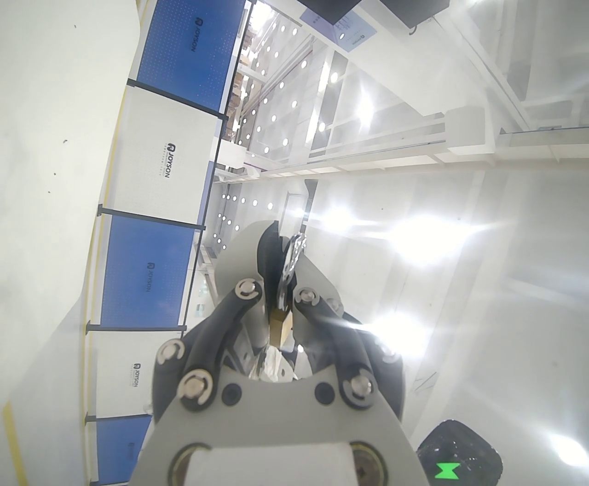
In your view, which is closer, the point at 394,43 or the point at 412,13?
the point at 412,13

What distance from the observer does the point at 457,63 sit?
2.549 meters

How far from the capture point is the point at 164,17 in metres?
2.188

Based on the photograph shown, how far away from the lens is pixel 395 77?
10.031 ft

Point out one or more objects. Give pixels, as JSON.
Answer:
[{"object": "steel shackle", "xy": [291, 258]}]

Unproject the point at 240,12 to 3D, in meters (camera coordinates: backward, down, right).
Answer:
(-2.429, -2.737, -0.539)

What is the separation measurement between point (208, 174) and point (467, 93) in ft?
11.873

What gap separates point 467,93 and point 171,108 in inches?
150.17

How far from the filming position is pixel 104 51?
0.296 m

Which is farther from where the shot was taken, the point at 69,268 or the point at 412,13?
the point at 412,13

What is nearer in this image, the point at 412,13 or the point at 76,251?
the point at 76,251

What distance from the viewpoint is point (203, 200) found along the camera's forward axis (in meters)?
2.836

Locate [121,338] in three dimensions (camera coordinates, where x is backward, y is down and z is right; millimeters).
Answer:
(-2765, 1258, -2144)

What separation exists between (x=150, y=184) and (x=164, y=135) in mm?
598

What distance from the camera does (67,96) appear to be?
23.8 cm

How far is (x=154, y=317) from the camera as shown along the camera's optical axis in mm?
2890

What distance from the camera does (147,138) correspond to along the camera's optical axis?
2.468 metres

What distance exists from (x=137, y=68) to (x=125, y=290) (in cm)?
258.1
